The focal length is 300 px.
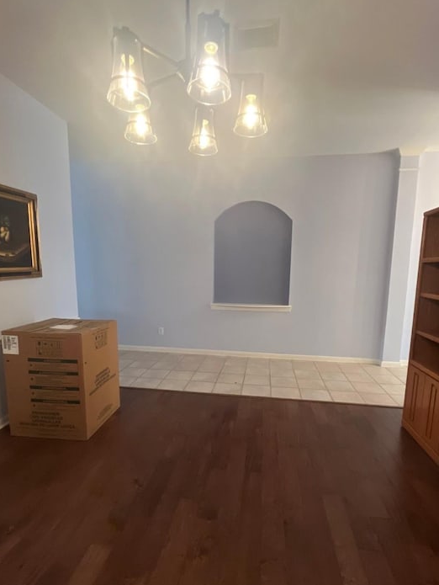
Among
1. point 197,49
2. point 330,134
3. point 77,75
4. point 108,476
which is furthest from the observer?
point 330,134

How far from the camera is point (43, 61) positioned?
7.54 ft

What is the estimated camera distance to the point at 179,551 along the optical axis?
1354 mm

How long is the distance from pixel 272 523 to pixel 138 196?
4146 mm

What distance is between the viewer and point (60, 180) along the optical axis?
3147 millimetres

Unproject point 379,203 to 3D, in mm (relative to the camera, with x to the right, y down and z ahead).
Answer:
(2112, -1156, 4013)

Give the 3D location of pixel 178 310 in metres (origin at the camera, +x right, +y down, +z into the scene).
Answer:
(-0.60, 0.28, 4.52)

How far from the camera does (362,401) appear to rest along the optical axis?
116 inches

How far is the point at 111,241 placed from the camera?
4.56 m

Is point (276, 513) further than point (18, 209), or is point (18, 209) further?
point (18, 209)

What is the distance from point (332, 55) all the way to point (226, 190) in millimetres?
2231

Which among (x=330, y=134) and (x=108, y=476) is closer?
(x=108, y=476)

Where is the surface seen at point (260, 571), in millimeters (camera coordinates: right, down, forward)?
(182, 1236, 1260)

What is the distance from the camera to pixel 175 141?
3527 mm

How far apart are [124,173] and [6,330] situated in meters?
2.84

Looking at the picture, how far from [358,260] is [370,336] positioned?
1064 millimetres

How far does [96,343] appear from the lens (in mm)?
2397

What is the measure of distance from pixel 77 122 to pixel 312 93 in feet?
7.46

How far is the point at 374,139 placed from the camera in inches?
137

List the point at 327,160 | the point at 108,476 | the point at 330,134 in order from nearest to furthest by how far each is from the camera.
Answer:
the point at 108,476
the point at 330,134
the point at 327,160

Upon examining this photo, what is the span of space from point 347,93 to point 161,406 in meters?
3.17

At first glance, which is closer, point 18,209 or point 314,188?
point 18,209

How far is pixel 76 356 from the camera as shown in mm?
2214
